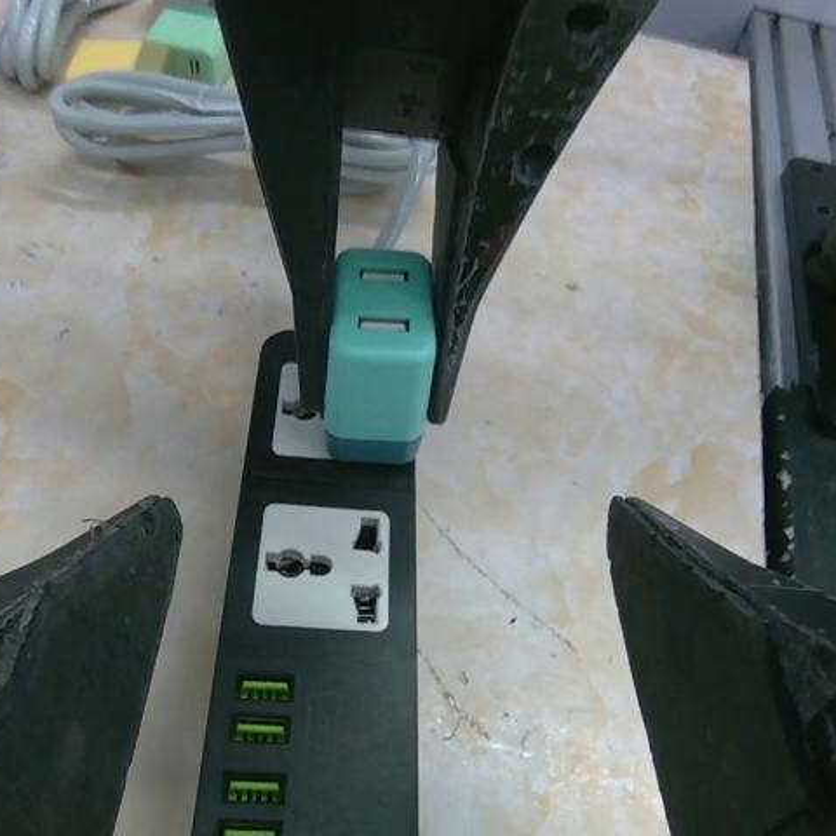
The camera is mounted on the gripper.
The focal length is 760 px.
[request] Does the teal plug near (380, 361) have a width above 10 millimeters?
[A] Yes [B] No
[reply] A
[request] in the photo, does the teal plug have to go down or up to get to the black power strip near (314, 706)?
[A] down [B] up
[reply] A
